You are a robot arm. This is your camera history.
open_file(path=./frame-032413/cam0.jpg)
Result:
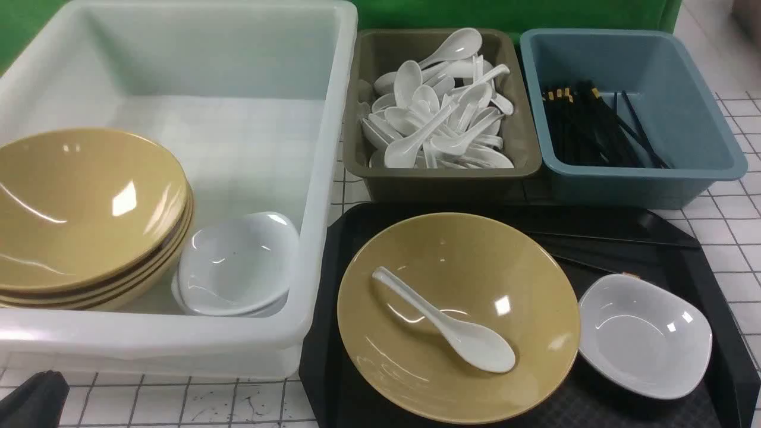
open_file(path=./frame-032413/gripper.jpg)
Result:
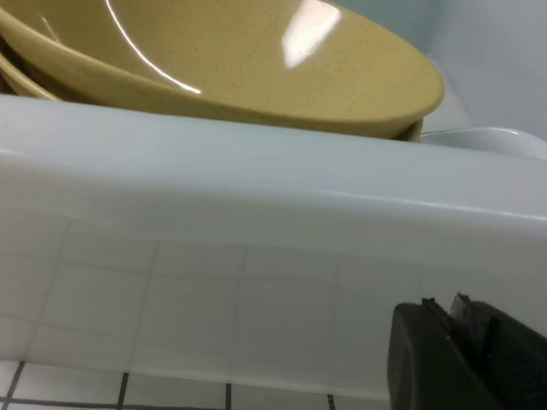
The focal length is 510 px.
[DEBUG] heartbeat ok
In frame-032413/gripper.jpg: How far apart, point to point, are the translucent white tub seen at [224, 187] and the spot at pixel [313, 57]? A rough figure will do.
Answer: Close to 23 cm.
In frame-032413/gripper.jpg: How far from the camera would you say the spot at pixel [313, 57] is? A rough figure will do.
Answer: The spot at pixel [313, 57] sits about 32 cm away.
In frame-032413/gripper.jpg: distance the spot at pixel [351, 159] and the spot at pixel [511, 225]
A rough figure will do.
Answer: About 4 cm, straight-line.
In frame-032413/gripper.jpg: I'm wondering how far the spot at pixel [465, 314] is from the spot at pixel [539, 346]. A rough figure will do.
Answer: Best guess: 2 cm.
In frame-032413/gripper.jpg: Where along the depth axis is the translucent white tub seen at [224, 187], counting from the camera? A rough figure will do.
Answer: The depth is 11 cm.
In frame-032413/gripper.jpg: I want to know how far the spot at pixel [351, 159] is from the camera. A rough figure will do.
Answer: It's about 12 cm away.
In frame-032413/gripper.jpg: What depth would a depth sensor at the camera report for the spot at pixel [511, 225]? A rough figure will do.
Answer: I'd say 11 cm.
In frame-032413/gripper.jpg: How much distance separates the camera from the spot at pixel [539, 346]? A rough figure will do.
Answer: Looks like 9 cm.
